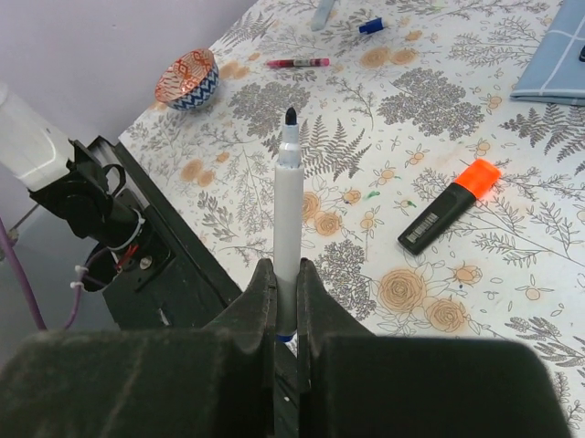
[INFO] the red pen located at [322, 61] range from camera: 51.6 centimeters
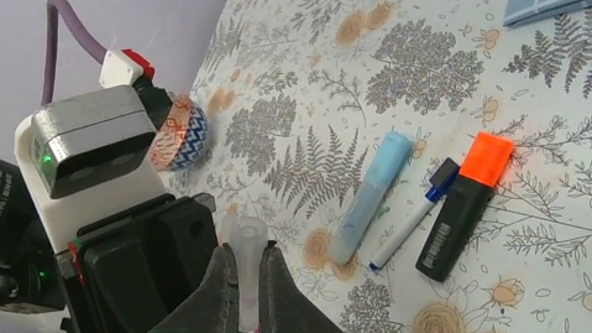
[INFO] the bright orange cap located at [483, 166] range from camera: 32.0 centimeters
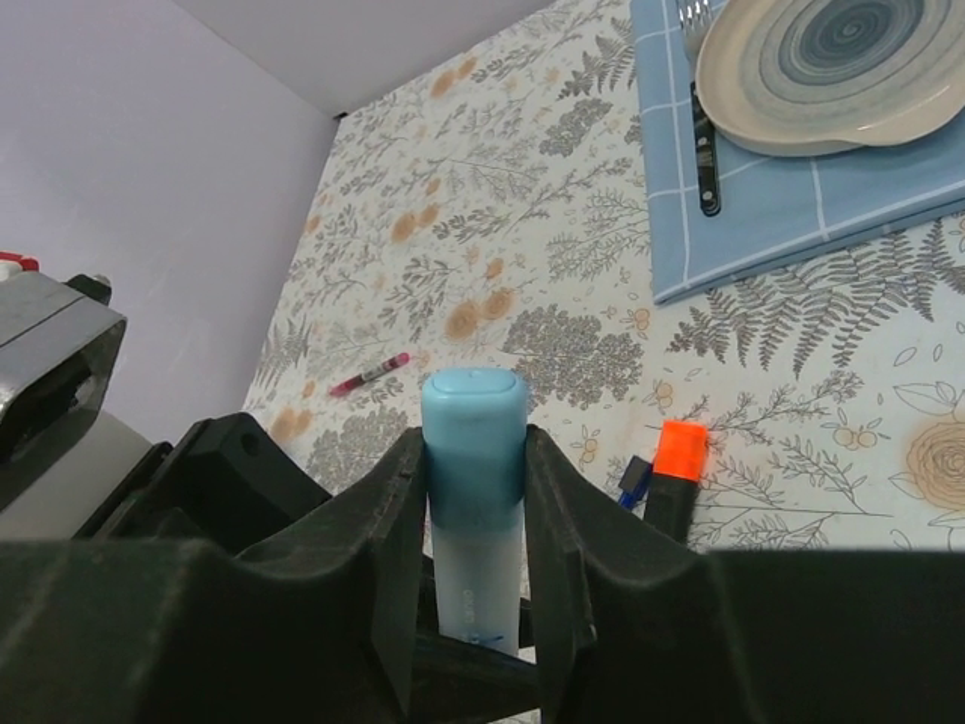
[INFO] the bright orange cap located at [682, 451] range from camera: 33.8 centimeters
